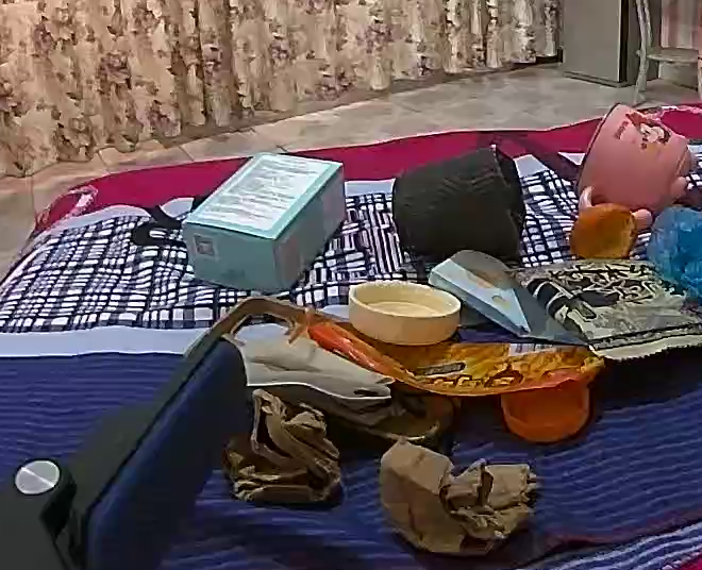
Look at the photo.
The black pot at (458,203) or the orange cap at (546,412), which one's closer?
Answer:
Going with the orange cap.
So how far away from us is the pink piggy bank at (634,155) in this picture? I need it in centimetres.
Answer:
Roughly 41.2 cm from the viewpoint.
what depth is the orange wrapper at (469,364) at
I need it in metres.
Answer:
I'd estimate 0.329 m.
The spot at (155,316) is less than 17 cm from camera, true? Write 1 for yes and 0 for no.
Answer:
0
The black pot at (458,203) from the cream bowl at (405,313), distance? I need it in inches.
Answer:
~2.9 in
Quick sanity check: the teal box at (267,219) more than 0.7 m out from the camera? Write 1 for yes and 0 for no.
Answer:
0
